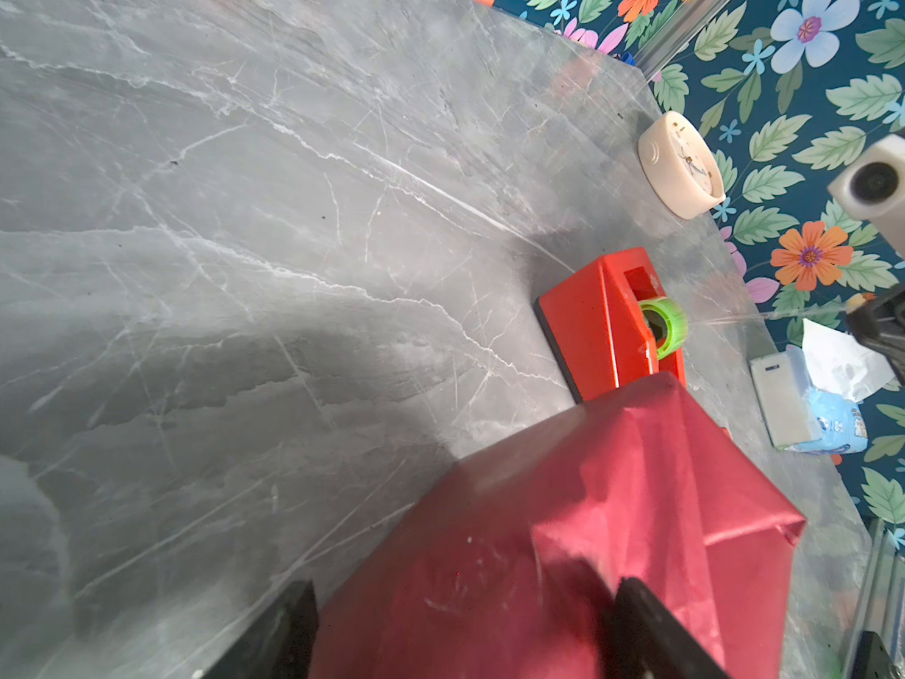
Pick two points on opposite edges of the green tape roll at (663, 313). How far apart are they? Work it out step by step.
True span ≈ 3.4 cm
Edge pixels: (658, 297), (676, 349)
Span in the image = √((676 - 658)² + (349 - 297)²) = 55 px
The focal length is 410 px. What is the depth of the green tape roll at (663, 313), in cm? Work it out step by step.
Distance from the camera = focal length × true span / span in the image = 410 × 3.4 / 55 = 25.3 cm
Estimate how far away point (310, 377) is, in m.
0.202
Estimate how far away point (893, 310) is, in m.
0.189
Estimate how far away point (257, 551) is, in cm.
16.9
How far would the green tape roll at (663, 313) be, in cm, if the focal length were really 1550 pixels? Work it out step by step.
Distance from the camera = focal length × true span / span in the image = 1550 × 3.4 / 55 = 95.8 cm
